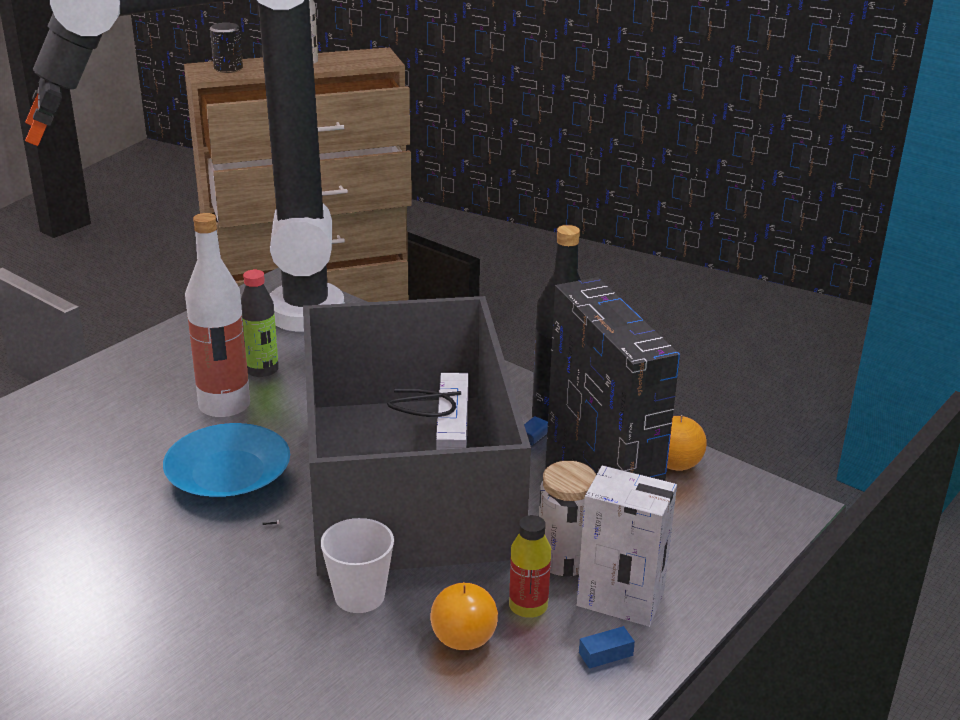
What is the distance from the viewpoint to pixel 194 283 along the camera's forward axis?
1.734 metres

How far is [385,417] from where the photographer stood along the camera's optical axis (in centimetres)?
182.9

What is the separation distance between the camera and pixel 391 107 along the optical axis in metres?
3.168

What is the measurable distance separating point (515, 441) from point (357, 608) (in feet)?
0.906

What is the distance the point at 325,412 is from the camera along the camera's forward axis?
183.7 cm

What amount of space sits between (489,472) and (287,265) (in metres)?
0.652

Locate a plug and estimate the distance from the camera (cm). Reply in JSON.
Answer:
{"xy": [535, 429], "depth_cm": 177.9}

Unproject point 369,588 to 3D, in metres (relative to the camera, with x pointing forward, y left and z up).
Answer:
(1.456, 0.128, -0.266)

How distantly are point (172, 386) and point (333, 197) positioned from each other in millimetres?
1419

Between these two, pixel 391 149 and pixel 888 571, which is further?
pixel 391 149

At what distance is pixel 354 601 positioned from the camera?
4.810 ft

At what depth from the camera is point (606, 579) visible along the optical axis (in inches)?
57.37

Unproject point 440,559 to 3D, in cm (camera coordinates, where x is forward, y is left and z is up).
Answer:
(154.9, 4.9, -24.7)

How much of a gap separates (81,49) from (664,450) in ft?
3.400

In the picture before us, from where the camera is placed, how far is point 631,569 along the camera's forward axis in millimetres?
1435

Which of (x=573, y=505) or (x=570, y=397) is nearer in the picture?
(x=573, y=505)

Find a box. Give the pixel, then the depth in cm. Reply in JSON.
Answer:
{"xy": [608, 384], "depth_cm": 148.7}

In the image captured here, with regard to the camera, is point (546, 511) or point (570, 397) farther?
point (570, 397)

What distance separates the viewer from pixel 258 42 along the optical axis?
462.8 cm
